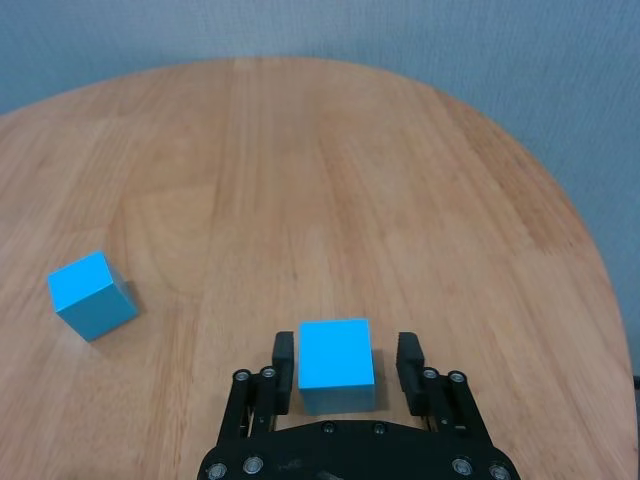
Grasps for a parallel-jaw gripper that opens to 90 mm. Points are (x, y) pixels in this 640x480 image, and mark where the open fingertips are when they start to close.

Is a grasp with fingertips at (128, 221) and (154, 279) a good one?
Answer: No

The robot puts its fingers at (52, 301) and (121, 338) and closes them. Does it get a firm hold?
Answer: Yes

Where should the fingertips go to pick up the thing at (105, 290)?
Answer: [[54, 328], [145, 279]]

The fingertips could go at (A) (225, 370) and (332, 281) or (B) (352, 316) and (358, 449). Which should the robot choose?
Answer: B

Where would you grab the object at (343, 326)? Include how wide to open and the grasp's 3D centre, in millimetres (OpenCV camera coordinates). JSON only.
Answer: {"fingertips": [[282, 379], [396, 373]], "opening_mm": 52, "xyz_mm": [9, 61, 180]}

